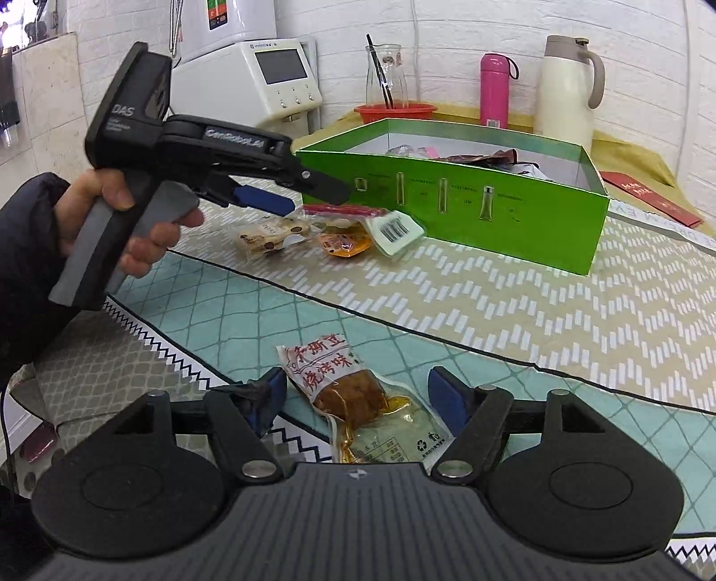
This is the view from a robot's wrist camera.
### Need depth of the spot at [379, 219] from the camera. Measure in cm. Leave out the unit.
25.0

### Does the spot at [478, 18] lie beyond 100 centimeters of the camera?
No

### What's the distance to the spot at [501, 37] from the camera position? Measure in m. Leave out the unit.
0.537

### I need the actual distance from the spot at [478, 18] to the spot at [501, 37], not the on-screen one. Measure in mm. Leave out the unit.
69

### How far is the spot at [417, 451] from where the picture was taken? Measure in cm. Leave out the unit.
12.1

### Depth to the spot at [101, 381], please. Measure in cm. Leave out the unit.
17.0

